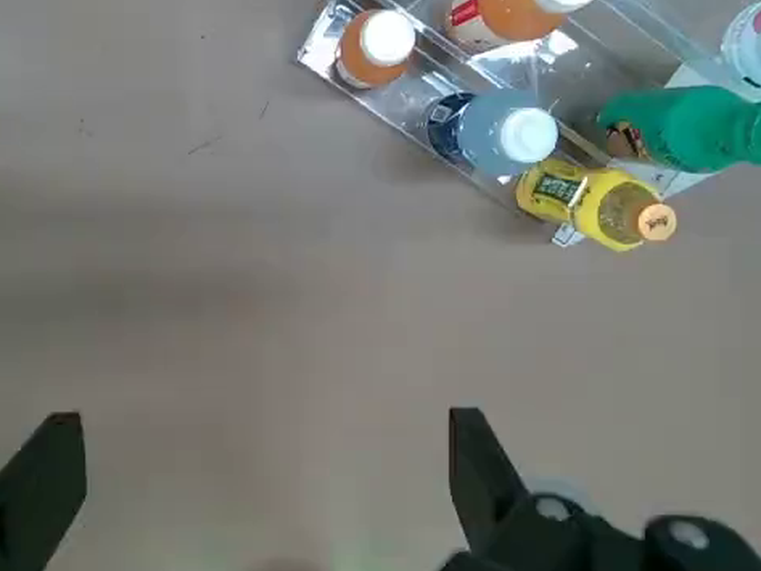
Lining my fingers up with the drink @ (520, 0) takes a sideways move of 5.6 inches right.
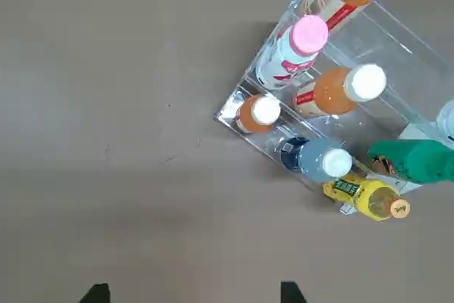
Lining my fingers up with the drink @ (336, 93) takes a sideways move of 6.2 inches right.
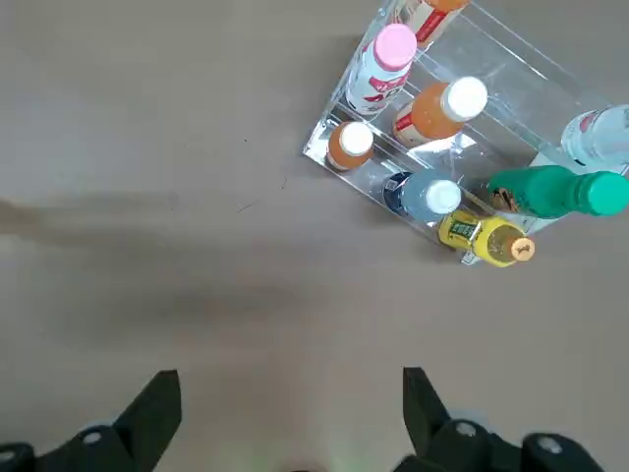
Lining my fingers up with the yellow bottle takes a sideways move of 9.5 inches right.
